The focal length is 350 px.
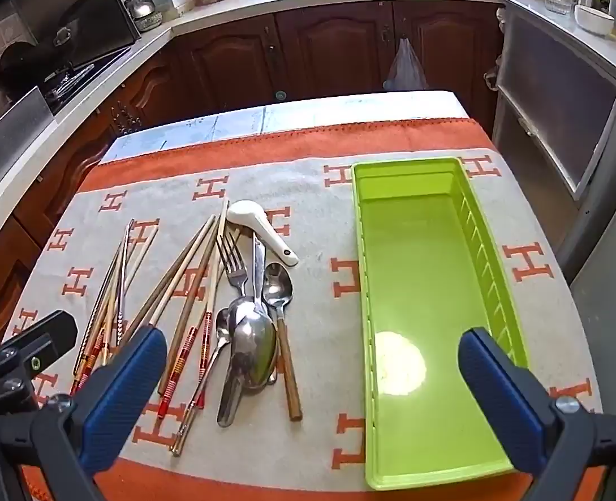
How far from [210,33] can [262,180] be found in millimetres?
824

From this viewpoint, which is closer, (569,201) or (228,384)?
(228,384)

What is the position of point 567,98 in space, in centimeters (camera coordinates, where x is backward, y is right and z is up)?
(-57.8, 60.4, 34.3)

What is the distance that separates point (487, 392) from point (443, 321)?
0.646 ft

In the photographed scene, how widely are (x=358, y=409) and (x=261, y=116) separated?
48.2 cm

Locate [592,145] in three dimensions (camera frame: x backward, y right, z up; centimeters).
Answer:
(-51.8, 59.8, 20.8)

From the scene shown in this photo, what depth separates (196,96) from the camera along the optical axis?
110.9cm

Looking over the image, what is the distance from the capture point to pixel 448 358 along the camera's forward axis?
25.3 cm

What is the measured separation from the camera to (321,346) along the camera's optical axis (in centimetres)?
28.5

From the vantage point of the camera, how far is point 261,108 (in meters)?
0.577

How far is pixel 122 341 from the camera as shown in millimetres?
312

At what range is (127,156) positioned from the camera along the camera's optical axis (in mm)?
561

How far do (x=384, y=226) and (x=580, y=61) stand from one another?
0.643 m

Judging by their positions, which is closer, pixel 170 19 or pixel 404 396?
pixel 404 396

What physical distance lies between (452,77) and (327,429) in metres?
1.148

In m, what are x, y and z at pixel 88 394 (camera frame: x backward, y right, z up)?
(-0.073, -0.058, -0.039)

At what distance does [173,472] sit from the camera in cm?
22.6

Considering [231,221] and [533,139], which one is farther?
[533,139]

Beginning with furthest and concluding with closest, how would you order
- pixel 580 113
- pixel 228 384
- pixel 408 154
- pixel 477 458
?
pixel 580 113, pixel 408 154, pixel 228 384, pixel 477 458

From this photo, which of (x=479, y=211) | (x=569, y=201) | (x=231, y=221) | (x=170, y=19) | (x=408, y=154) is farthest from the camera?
(x=170, y=19)

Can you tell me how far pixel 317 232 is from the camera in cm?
36.5

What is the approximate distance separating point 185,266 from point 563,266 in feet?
2.861

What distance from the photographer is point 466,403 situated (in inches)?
8.93
